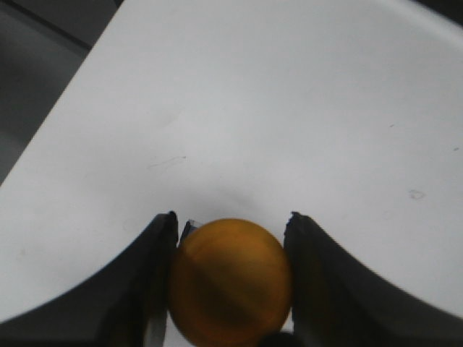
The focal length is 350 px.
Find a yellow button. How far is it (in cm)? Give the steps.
Pixel: (230, 278)
Opposite edges: (169, 283), (290, 283)
Size in pixels = 290 − 169 = 121 px
Physical size ≈ 3.9 cm
Depth = focal length × physical size ÷ size in pixels = 350 × 3.9 ÷ 121 = 11.3 cm
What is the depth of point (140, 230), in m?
0.22
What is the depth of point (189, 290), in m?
0.11
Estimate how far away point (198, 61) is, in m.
0.24
